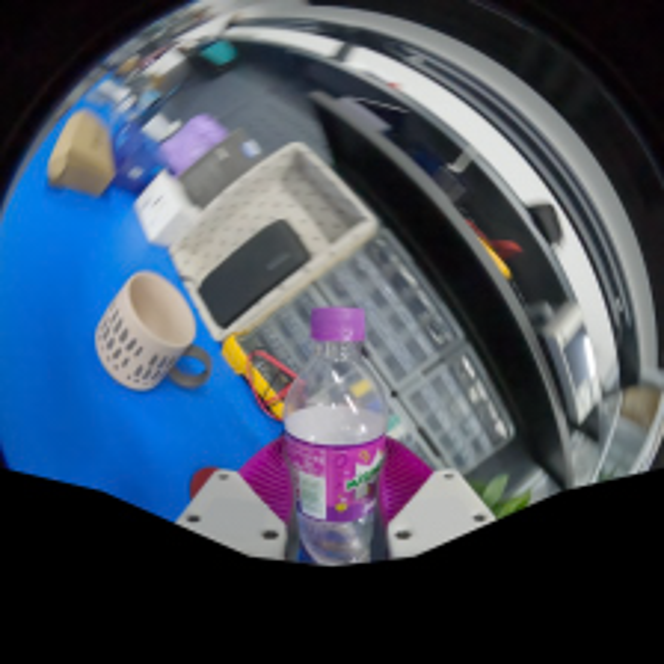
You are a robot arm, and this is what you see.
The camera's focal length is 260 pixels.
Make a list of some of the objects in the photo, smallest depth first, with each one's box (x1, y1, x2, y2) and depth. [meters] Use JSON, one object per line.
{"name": "beige mug", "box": [95, 273, 210, 391], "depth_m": 0.251}
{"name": "green plant", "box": [468, 474, 531, 519], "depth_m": 0.339}
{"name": "white box", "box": [133, 169, 202, 246], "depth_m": 0.388}
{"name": "black case", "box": [199, 219, 311, 329], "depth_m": 0.419}
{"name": "yellow multimeter", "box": [222, 335, 285, 418], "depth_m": 0.425}
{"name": "purple box", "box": [160, 116, 228, 175], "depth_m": 0.450}
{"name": "clear plastic organizer", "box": [400, 344, 513, 474], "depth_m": 0.481}
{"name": "clear plastic organizer", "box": [320, 228, 462, 388], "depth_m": 0.485}
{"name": "white basket", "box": [169, 142, 379, 341], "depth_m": 0.487}
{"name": "clear plastic organizer", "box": [240, 285, 445, 468], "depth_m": 0.518}

